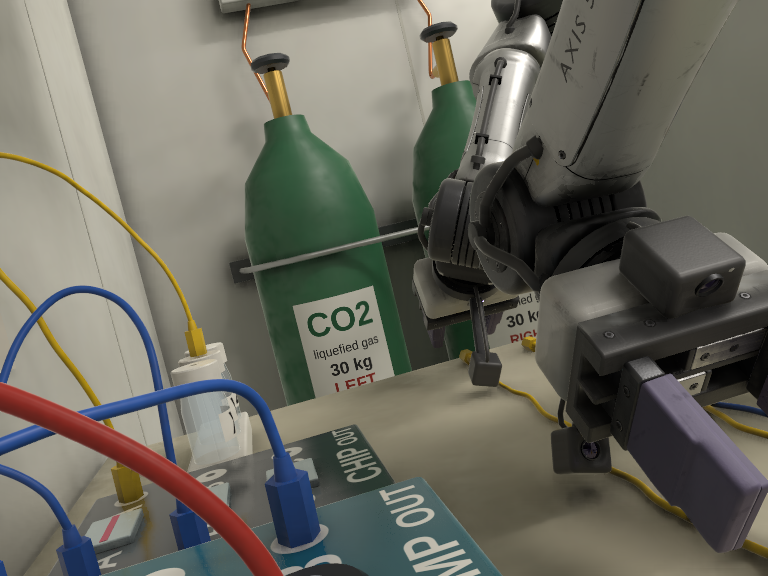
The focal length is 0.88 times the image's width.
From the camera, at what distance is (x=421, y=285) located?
0.64 m

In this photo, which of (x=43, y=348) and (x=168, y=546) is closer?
(x=168, y=546)

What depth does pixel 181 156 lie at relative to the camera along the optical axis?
1251mm

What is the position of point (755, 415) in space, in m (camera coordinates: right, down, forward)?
(0.227, 0.078, 0.413)

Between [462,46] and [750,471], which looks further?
[462,46]

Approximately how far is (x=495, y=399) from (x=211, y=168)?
86.3 centimetres

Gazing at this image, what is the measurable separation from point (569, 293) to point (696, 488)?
0.285 ft

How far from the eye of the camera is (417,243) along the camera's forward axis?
1.34 meters

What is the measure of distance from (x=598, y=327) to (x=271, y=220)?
0.84 meters

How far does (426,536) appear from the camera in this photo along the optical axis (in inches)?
8.43

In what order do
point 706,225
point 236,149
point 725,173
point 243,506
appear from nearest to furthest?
point 243,506
point 725,173
point 706,225
point 236,149

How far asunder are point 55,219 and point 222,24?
65.1 cm

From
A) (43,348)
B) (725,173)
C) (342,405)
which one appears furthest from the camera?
(725,173)

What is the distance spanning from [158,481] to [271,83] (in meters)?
1.09

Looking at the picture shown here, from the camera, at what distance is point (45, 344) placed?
0.62m

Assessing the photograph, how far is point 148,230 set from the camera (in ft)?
4.08

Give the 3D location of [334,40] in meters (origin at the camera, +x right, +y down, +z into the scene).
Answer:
(-0.095, -0.475, 1.298)

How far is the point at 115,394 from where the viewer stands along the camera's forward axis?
82.8 cm

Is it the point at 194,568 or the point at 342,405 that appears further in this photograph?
the point at 342,405

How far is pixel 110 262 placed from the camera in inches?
39.39

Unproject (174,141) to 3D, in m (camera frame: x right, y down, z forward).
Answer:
(-0.387, -0.270, 1.247)

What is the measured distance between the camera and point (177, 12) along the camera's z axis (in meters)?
1.24

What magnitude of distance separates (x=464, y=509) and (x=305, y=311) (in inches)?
27.68
